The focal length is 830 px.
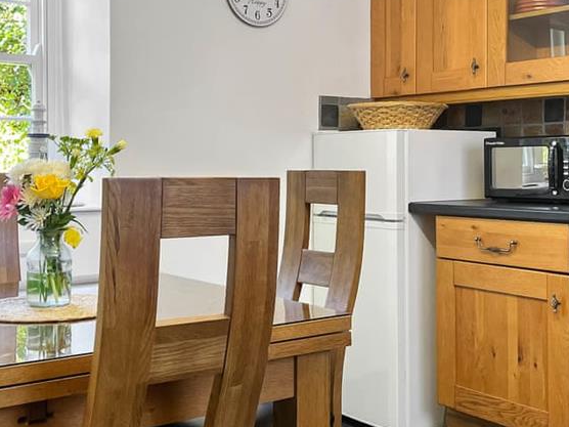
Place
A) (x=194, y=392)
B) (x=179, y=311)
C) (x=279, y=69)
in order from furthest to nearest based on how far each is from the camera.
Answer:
(x=279, y=69) > (x=179, y=311) > (x=194, y=392)

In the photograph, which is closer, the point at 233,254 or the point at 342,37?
the point at 233,254

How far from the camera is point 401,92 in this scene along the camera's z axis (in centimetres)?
385

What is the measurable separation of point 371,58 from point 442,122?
0.48 m

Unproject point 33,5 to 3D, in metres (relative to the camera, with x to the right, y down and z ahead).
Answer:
(-1.05, -0.87, 3.48)

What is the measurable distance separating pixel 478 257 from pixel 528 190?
0.35 meters

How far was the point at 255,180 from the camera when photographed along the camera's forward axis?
54.3 inches

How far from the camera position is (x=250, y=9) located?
3645 mm

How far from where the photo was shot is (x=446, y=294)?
10.6ft

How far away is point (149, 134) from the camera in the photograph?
339cm

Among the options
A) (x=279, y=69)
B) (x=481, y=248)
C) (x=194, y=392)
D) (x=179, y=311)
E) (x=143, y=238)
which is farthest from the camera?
(x=279, y=69)

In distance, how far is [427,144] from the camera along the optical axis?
3.35 m

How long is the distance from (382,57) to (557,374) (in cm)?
180

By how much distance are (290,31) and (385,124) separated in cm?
64

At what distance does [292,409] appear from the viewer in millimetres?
1784

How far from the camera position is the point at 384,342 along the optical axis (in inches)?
132

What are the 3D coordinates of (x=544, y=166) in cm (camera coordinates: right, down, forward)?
(99, -18, 312)

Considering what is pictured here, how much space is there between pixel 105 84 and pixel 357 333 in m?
1.44

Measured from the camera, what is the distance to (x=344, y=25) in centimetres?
396

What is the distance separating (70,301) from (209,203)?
814 mm

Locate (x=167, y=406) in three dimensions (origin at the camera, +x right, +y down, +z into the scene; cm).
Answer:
(-22, 36, 156)

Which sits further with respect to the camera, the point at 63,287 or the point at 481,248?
the point at 481,248

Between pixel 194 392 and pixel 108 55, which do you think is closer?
pixel 194 392
